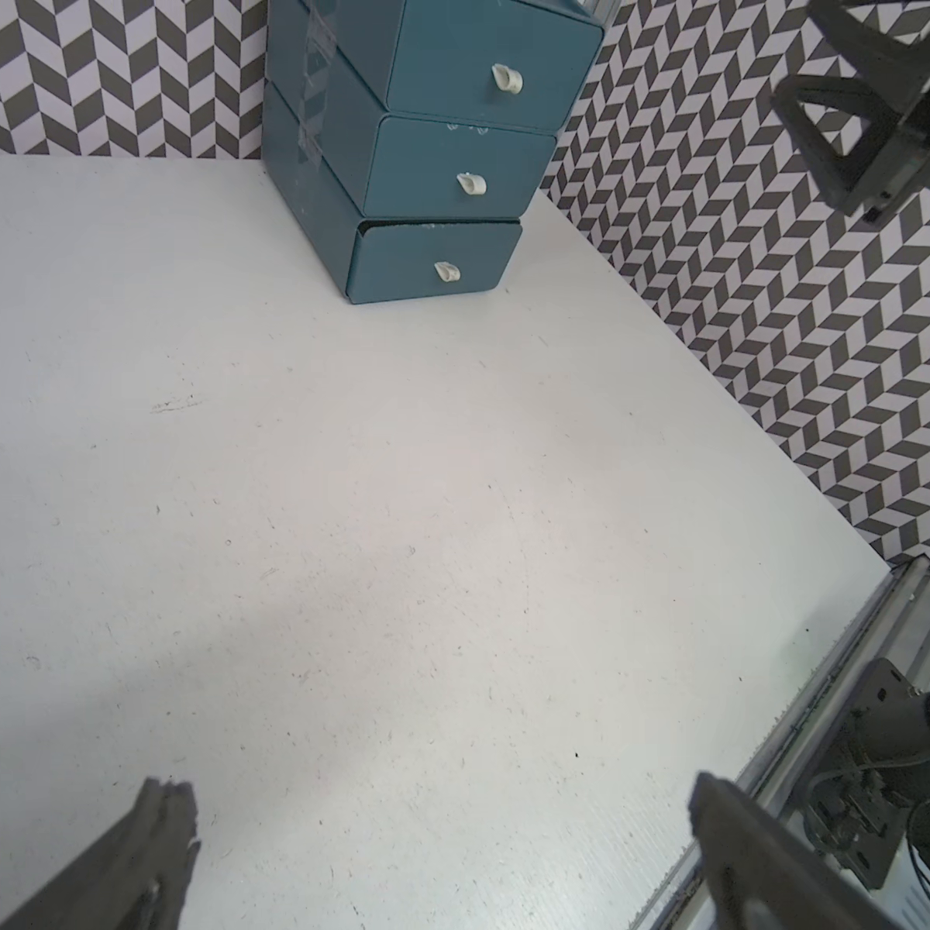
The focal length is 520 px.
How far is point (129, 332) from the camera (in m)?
0.406
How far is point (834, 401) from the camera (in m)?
0.623
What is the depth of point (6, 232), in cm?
41.8
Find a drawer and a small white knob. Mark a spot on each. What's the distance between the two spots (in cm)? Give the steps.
Drawer: at (385, 260), depth ~ 48.2 cm
Small white knob: at (509, 82), depth ~ 40.1 cm
Offset in the image plane ~ 13.6 cm
Depth offset = 48.2 - 40.1 = 8.1 cm
Distance = sqrt(offset in the image plane**2 + depth offset**2) = sqrt(13.6**2 + 8.1**2) = 15.8 cm
